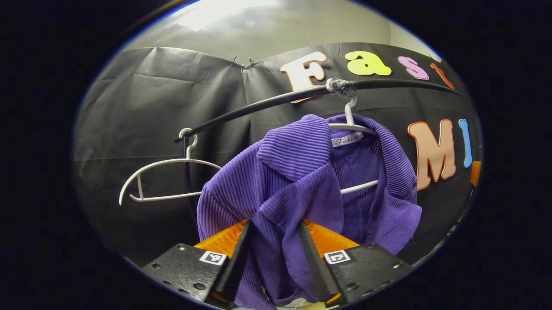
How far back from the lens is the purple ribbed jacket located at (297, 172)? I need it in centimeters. approximately 12.3 centimeters
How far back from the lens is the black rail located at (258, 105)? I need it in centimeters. approximately 21.4 centimeters
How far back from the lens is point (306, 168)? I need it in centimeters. approximately 12.3 centimeters
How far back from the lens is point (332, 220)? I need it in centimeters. approximately 13.9 centimeters
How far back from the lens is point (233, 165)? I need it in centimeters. approximately 12.6 centimeters
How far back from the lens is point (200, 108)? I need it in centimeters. approximately 49.9 centimeters
